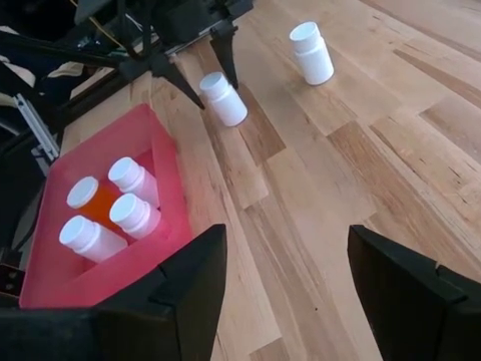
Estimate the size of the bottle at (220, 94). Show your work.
Real size ≈ 7.7 cm
Opposite edges: (207, 75), (240, 122)
Apparent size = √((240 - 207)² + (122 - 75)²) = 57 px
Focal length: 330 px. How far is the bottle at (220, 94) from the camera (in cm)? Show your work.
Distance = focal length × real size / apparent size = 330 × 7.7 / 57 = 44.6 cm
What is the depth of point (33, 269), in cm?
37.9
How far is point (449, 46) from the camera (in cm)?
37.6
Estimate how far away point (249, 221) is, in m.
0.359
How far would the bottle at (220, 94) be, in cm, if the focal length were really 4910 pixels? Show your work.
Distance = focal length × real size / apparent size = 4910 × 7.7 / 57 = 663.3 cm
